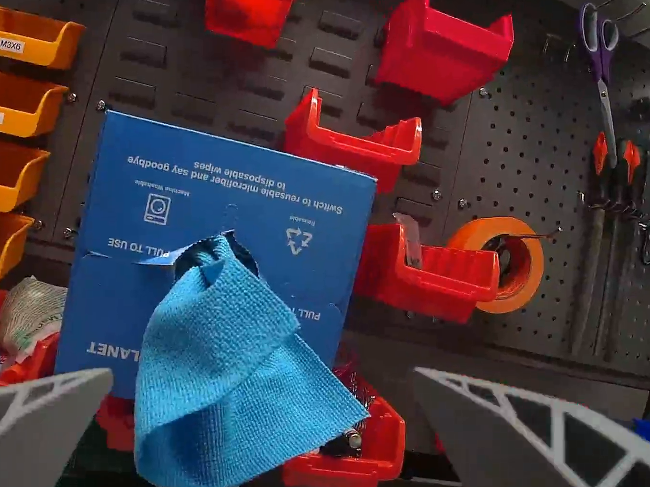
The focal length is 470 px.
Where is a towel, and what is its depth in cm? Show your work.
Location: (225, 362)
Endpoints: (135, 437), (296, 318)
Span in pixels = sqrt((296 - 135)**2 + (437 - 318)**2) = 200 px
Physical span ~ 8.4 cm
Distance = focal length * physical span / span in pixels = 470 * 8.4 / 200 = 19.7 cm
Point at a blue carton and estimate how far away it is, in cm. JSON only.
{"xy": [169, 186], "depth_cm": 29.5}
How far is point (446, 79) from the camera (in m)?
0.51
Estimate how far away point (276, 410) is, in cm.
24.4
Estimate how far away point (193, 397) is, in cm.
19.7
